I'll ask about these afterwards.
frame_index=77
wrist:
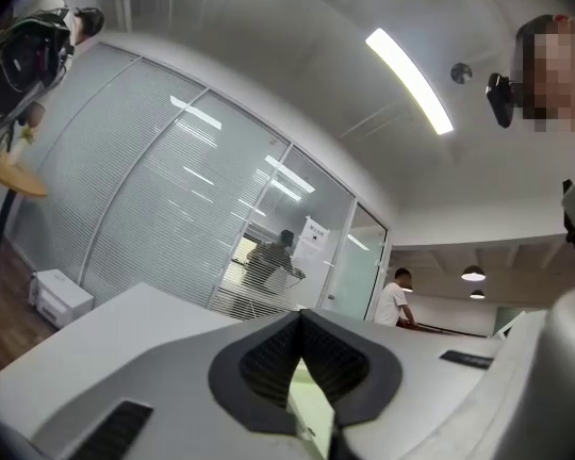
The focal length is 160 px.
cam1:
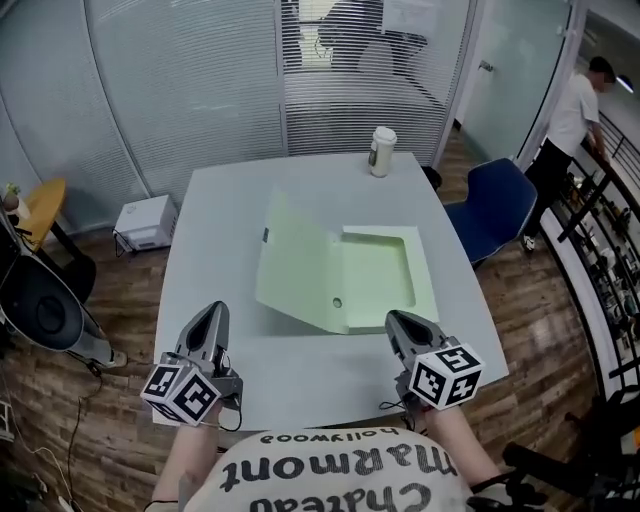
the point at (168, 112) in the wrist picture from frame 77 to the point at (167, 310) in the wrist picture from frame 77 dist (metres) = 1.61
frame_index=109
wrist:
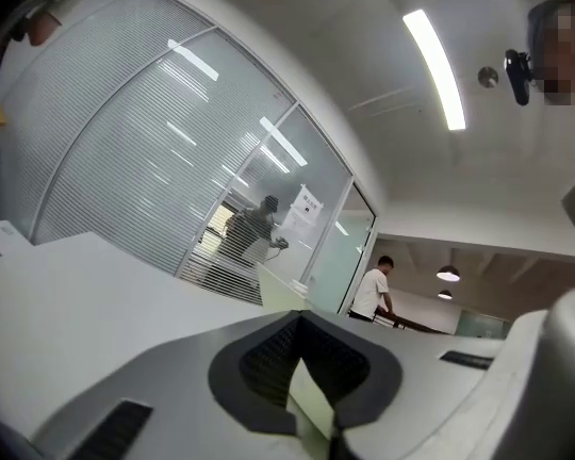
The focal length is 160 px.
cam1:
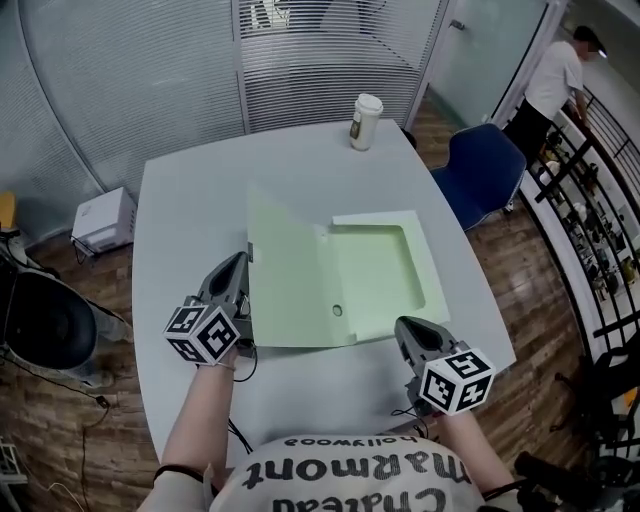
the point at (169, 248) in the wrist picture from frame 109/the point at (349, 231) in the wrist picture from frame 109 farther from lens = point at (349, 231) in the wrist picture from frame 109
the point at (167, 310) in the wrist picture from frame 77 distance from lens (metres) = 0.51
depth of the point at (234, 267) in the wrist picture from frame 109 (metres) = 1.16
